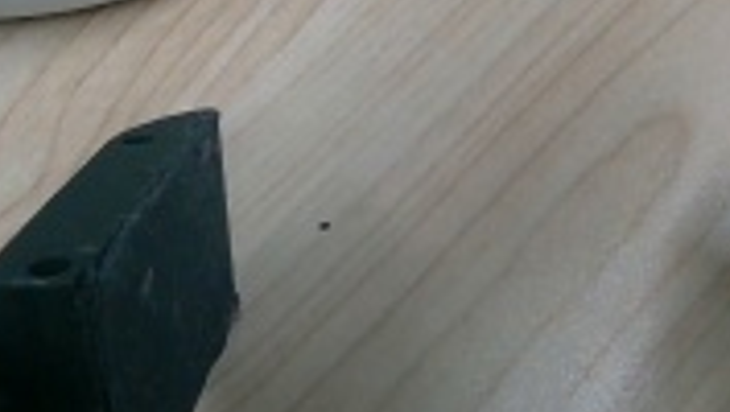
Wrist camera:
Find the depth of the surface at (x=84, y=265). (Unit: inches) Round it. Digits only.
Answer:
3
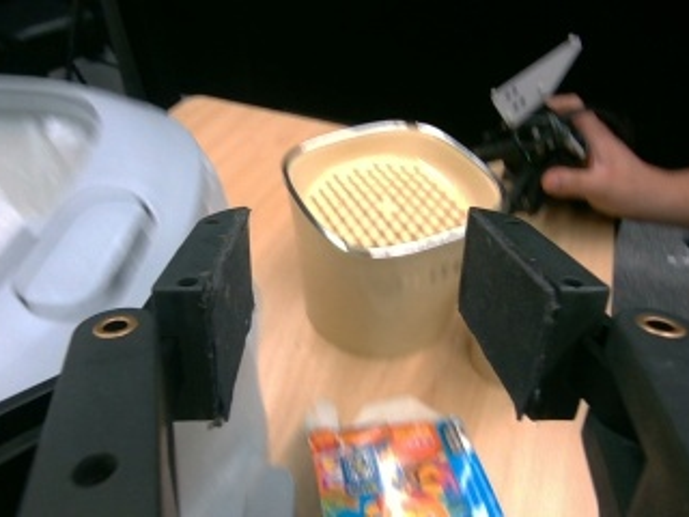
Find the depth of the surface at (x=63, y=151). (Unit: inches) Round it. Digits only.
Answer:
7
